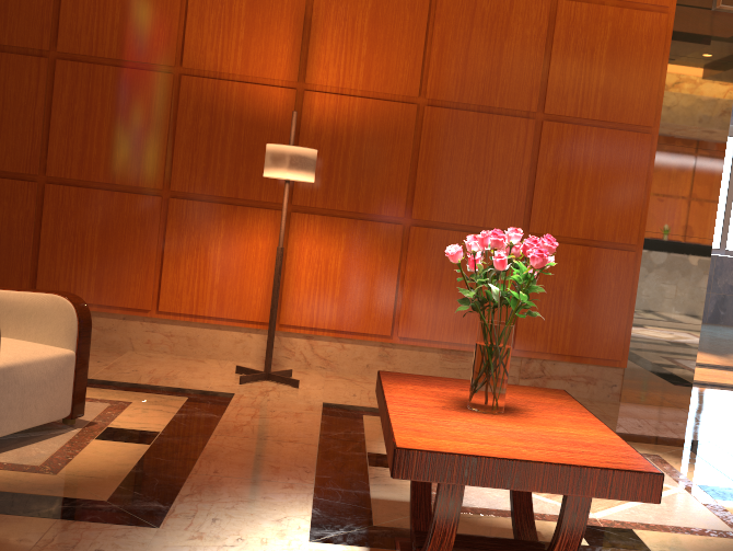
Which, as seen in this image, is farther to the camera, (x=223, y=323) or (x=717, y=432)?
(x=223, y=323)

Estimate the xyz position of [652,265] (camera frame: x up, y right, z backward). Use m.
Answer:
(0.07, 1.97, -6.58)

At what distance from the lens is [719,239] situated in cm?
1423

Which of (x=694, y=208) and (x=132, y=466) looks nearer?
(x=132, y=466)

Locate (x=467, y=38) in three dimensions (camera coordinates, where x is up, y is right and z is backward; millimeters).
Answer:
(1561, 670, -6403)

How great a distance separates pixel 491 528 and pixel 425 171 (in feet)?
10.8

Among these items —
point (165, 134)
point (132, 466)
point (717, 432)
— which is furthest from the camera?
point (165, 134)

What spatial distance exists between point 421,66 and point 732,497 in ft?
11.1

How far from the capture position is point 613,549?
3.52m

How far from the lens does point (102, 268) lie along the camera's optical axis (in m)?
6.46

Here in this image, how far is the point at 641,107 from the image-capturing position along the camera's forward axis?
646 cm

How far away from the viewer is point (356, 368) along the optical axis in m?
6.60

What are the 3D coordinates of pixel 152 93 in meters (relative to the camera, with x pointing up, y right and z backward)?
(1.18, -1.39, -6.38)

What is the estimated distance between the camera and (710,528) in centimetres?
390

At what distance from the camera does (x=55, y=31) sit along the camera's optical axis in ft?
20.9

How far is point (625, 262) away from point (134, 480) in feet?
13.0

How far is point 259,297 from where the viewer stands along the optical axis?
6499mm

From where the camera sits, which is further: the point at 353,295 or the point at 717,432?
the point at 353,295

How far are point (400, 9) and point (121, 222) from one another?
90.7 inches

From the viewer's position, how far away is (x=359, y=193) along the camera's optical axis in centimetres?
646

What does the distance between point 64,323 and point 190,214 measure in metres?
2.17

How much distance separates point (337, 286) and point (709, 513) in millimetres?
3063

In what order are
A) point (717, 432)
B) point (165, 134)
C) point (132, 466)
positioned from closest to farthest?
point (132, 466) < point (717, 432) < point (165, 134)
